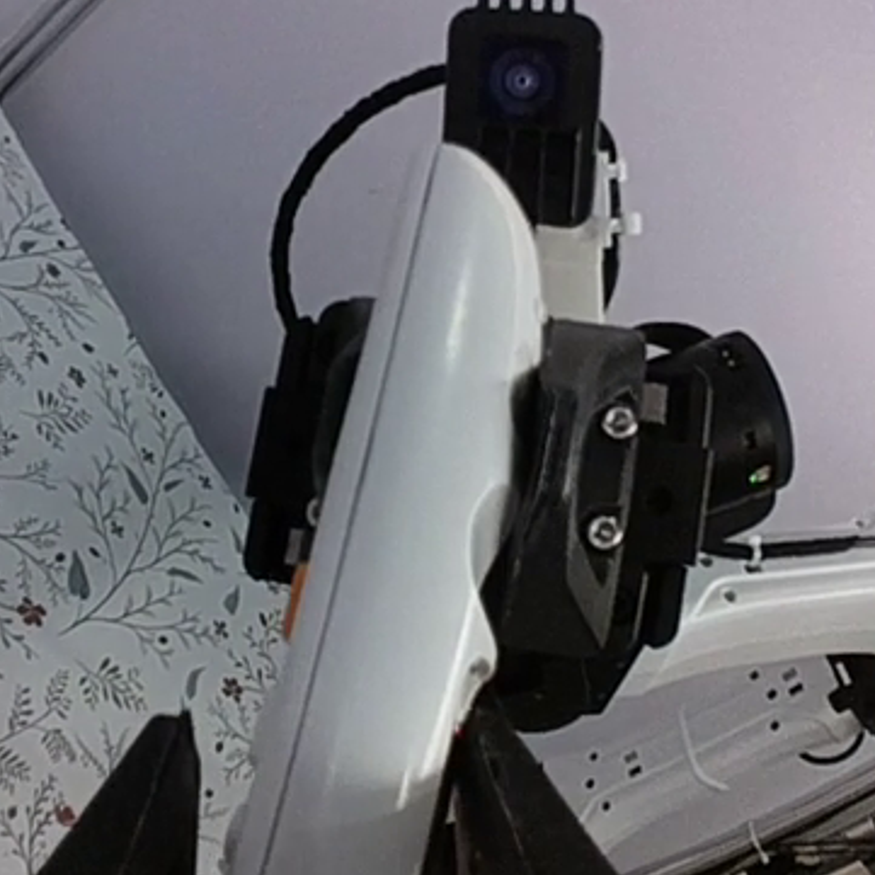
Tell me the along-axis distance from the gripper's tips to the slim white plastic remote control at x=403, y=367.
The slim white plastic remote control at x=403, y=367 is 2.0 cm ahead.
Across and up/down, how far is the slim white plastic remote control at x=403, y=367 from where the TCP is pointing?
Correction is 0.9 cm right and 4.4 cm up.
